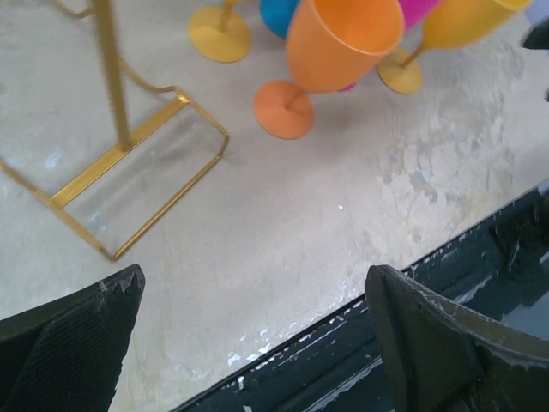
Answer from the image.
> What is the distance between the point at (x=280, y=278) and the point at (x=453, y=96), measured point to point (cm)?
~37.8 centimeters.
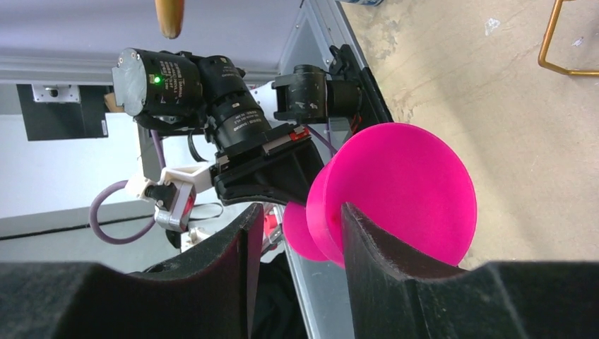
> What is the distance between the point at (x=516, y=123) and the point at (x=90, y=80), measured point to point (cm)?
~78.6 centimeters.
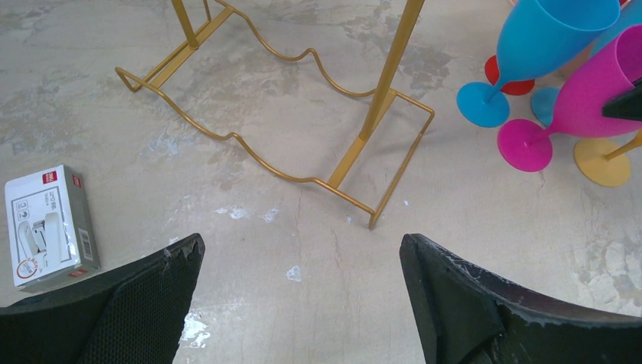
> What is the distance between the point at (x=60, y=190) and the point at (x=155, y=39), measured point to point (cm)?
~24.3 centimeters.
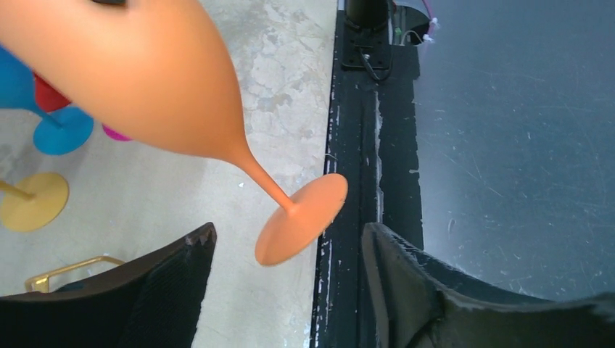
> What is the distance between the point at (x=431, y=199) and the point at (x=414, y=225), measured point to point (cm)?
~3.9 centimeters.
